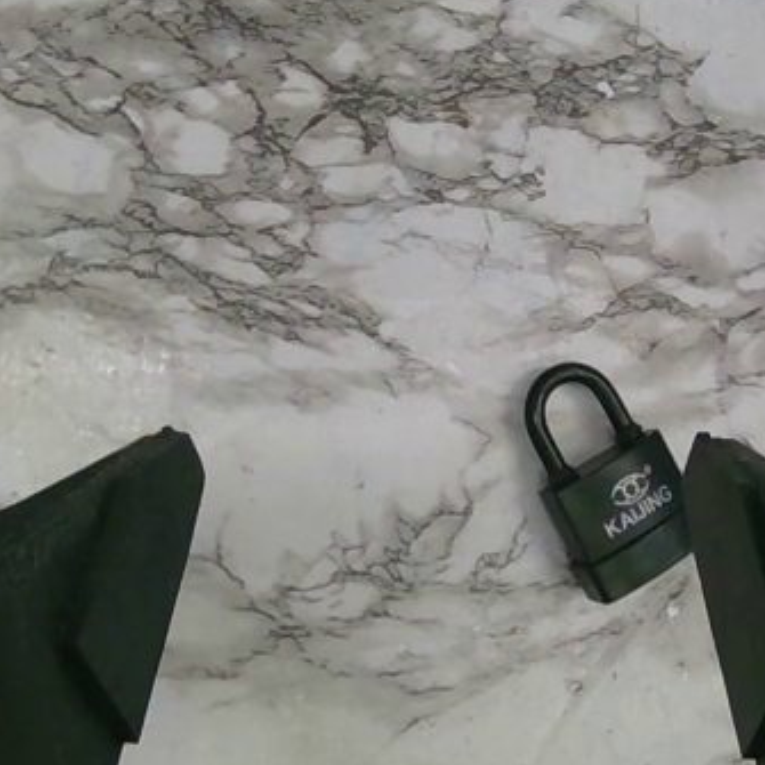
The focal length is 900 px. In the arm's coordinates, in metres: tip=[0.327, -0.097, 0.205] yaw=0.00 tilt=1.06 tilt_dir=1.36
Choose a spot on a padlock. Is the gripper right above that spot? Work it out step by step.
Padlock: at (617, 505)
Where the gripper would land: (283, 467)
Offset right in the picture ~ 0.122 m
Offset up in the picture ~ -0.014 m
Picture right, in the arm's axes = (cos(yaw), sin(yaw)) = (cos(0.00), sin(0.00)) = (1.000, 0.000)
Picture up, in the arm's axes = (-sin(yaw), cos(yaw)) = (0.000, 1.000)
Move = offset right * picture right + offset up * picture up = 0.122 * (1.000, 0.000) + (-0.014) * (0.000, 1.000) = (0.122, -0.014) m
New position = tip + move = (0.327, -0.097) + (0.122, -0.014) = (0.449, -0.111) m
Length of the move = sqrt(0.122**2 + (-0.014)**2) = 0.123 m
Lined up (within 0.02 m)? 0.123 >= 0.02, so no
